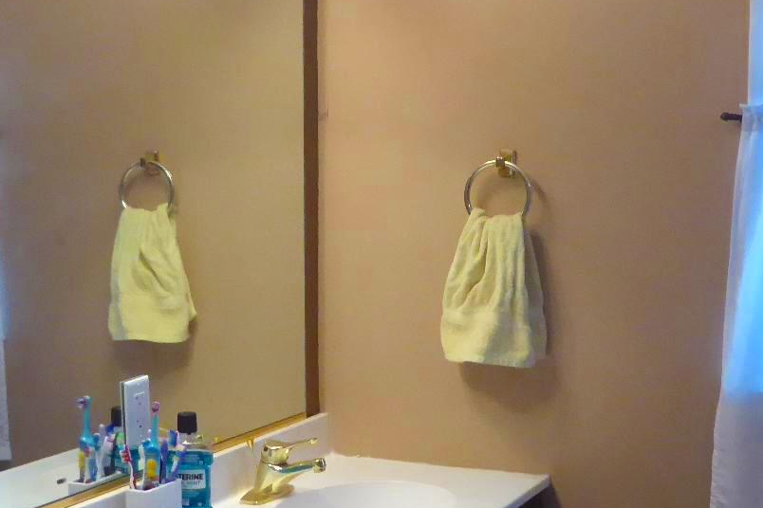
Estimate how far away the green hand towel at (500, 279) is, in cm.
288.8
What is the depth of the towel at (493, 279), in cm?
288.8
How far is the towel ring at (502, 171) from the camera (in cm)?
288.0
